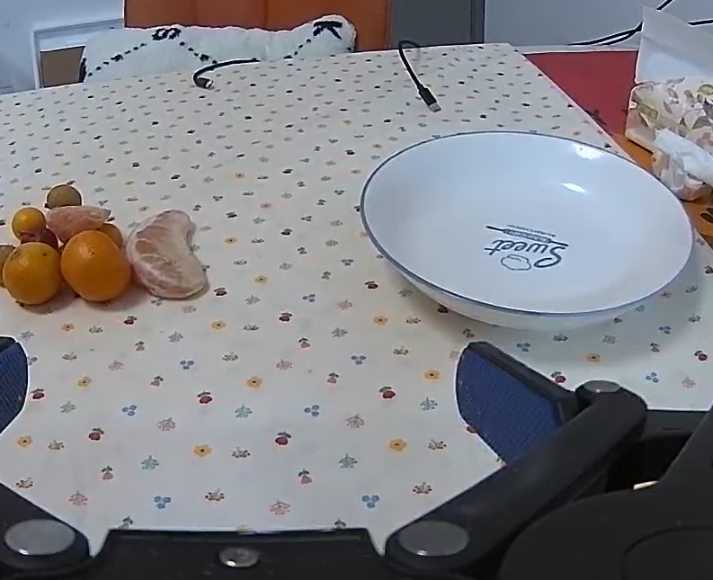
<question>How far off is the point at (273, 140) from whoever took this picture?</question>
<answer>55.8 cm.</answer>
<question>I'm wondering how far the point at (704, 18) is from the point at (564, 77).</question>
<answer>55.4 cm.</answer>
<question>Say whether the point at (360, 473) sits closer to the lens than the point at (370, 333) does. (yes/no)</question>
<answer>Yes.</answer>
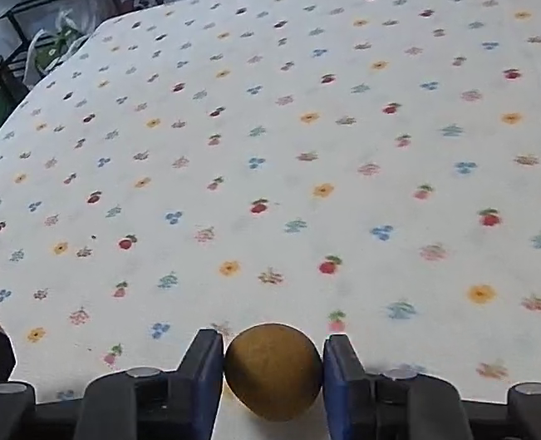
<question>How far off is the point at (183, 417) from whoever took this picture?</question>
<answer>9.7 cm.</answer>
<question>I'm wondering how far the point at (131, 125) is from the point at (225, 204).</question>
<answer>10.2 cm.</answer>
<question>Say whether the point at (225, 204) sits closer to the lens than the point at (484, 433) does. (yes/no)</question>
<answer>No.</answer>
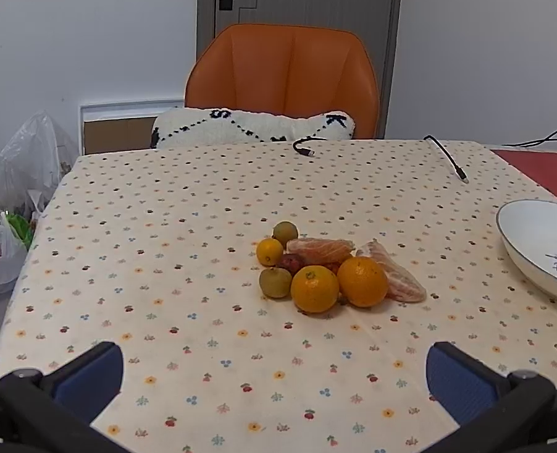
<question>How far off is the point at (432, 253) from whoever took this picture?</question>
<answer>46.5 cm.</answer>
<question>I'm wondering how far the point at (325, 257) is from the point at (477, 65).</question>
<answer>136.5 cm.</answer>
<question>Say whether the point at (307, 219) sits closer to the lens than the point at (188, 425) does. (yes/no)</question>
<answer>No.</answer>
